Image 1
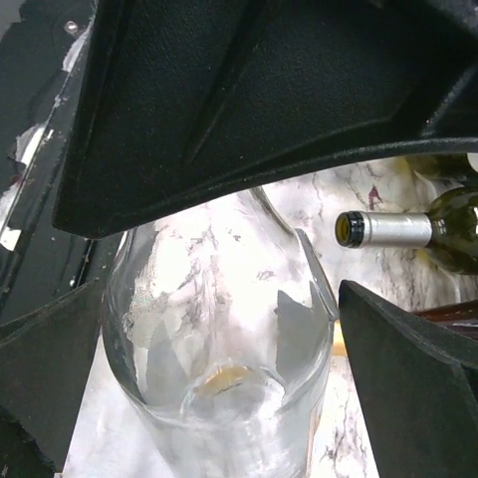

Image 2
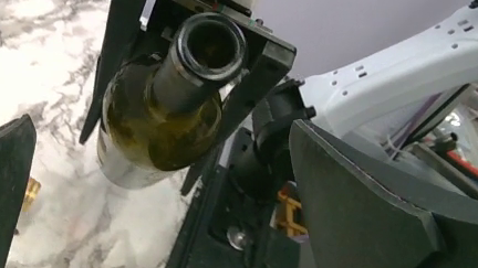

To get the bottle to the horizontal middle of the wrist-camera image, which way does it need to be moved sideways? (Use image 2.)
Right
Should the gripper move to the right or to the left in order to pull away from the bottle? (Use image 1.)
Left
